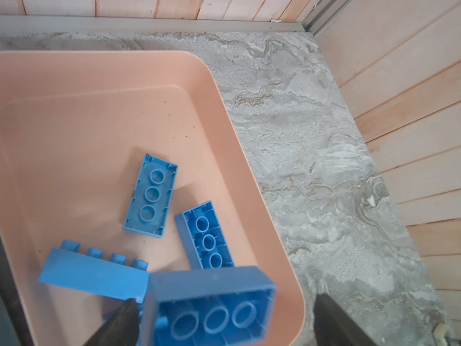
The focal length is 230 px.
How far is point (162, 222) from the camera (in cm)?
20.1
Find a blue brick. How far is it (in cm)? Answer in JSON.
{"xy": [153, 191], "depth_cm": 20.6}
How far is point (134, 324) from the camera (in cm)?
8.8
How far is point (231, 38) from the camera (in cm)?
33.6
